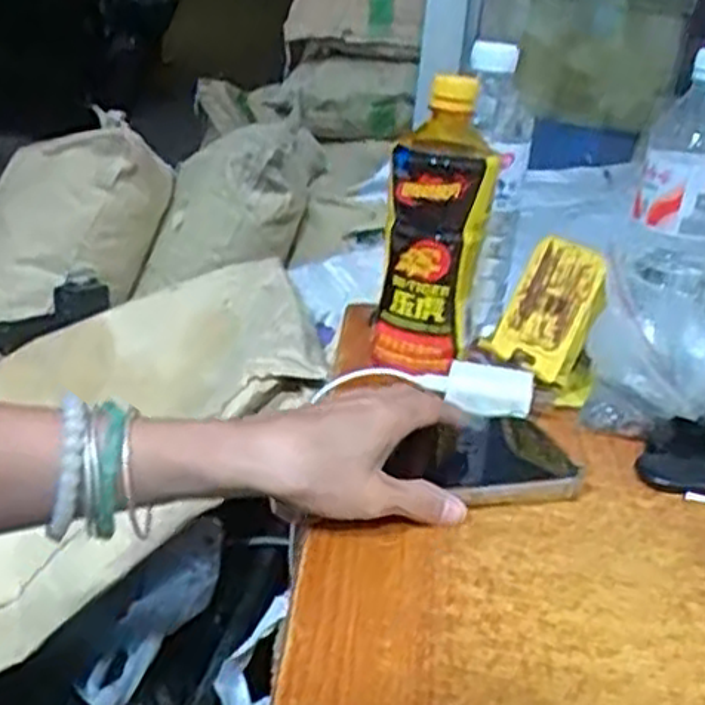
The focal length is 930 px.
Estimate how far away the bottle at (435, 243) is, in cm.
61.1
